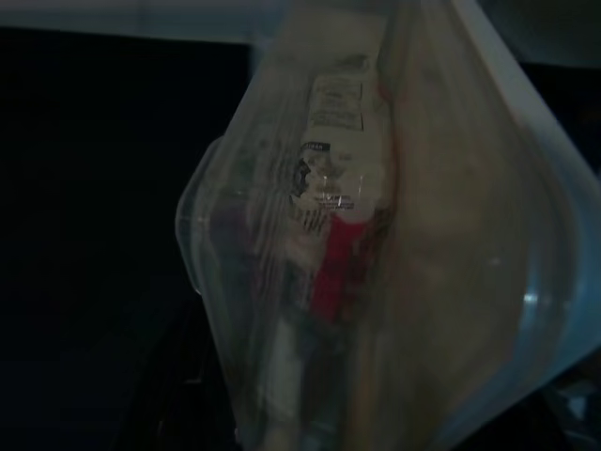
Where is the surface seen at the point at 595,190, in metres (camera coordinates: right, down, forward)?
(0.086, -0.010, 0.109)

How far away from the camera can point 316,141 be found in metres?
0.160

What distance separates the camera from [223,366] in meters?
0.079

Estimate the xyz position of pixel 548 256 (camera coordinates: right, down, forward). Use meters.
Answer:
(0.062, 0.008, 0.094)

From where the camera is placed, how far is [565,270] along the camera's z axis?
9.1 cm

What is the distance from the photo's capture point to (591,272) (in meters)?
0.090

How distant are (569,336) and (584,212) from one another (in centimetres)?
3.3

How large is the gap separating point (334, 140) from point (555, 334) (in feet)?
0.348

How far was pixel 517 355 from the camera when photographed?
8.8cm

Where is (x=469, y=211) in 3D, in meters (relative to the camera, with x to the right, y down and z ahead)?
(0.057, -0.005, 0.127)

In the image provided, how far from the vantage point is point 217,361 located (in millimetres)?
74

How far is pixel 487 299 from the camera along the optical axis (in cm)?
10.5

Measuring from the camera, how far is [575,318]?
87 mm

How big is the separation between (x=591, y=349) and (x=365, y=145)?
106 mm

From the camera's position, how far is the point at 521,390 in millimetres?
83
